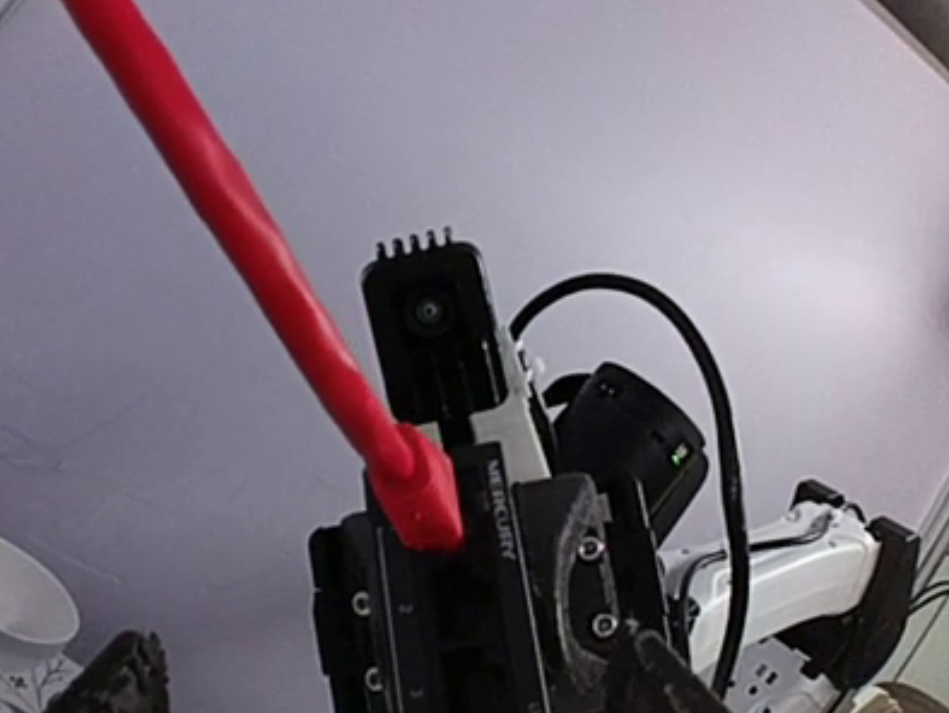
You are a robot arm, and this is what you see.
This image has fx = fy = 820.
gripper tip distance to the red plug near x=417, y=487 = 2.5 centimetres
